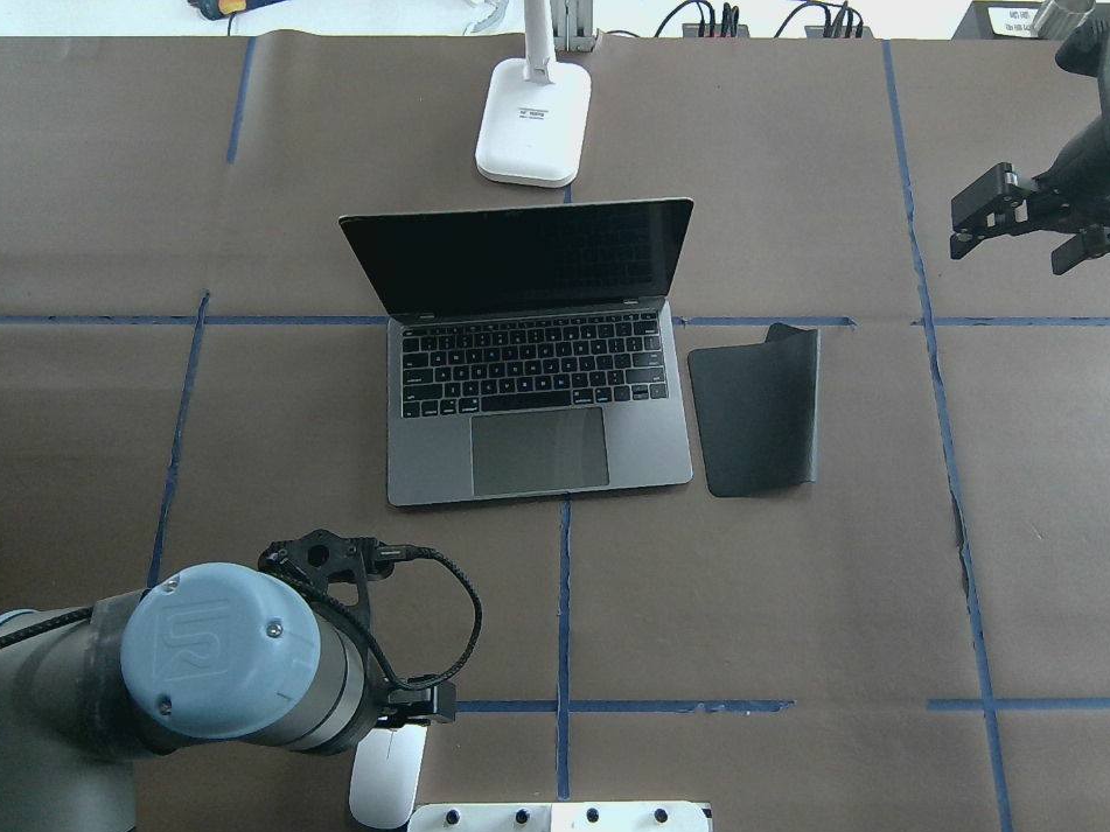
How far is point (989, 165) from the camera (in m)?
0.979
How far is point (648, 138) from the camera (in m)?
0.984
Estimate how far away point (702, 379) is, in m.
0.871
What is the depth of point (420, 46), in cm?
103.2
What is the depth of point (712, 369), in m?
0.880
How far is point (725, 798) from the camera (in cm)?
73.1
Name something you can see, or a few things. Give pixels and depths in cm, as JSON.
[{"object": "grey laptop", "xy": [562, 323], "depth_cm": 88.9}]
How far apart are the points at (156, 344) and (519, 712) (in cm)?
55.2
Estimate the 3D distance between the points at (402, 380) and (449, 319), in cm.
8.8
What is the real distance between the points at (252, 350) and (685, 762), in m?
0.610
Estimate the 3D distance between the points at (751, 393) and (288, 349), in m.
0.501
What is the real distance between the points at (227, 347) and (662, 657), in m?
0.563
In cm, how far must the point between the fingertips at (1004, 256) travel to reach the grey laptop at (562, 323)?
43.0
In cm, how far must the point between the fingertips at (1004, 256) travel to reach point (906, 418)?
21.7
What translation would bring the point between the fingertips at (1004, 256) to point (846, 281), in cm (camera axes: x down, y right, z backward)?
-1.6, -6.1, -22.6
